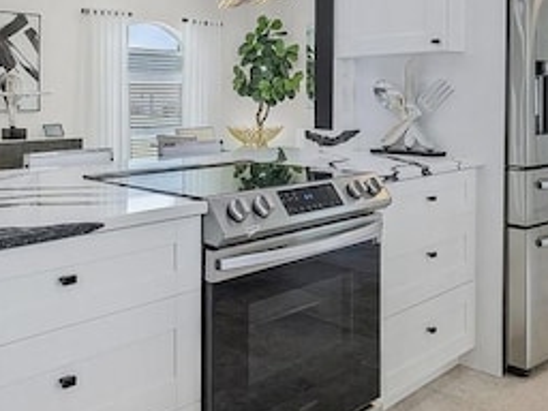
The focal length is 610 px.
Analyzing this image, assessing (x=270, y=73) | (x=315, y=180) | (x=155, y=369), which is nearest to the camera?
(x=155, y=369)

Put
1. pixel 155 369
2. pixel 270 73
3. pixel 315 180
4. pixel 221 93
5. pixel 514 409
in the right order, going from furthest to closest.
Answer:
pixel 221 93, pixel 270 73, pixel 514 409, pixel 315 180, pixel 155 369

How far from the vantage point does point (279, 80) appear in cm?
614

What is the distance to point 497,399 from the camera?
111 inches

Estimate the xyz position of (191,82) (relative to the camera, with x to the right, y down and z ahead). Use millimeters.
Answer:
(-1029, -1519, 7298)

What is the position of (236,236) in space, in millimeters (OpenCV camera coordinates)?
(-111, 76, 1699)

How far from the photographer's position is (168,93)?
720 centimetres

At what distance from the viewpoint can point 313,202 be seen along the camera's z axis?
1.96 metres

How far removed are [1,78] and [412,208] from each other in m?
4.57

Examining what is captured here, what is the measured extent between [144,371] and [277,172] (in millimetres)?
918

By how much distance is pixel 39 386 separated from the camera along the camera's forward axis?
1.38 metres

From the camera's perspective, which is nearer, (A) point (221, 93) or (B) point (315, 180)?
(B) point (315, 180)

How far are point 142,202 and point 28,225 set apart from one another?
36cm

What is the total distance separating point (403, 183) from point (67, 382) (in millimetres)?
1514

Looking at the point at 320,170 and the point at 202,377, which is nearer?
the point at 202,377

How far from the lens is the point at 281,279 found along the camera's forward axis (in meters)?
1.88

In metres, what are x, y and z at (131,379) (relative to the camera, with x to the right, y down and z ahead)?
(-0.36, 0.42, 1.57)

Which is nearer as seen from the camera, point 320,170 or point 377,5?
point 320,170

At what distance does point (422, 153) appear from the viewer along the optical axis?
118 inches

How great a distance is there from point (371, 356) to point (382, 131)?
1.35 metres

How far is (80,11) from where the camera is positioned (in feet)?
20.0

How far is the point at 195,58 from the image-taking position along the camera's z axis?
23.9 ft

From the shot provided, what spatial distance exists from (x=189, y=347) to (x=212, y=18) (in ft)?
20.8
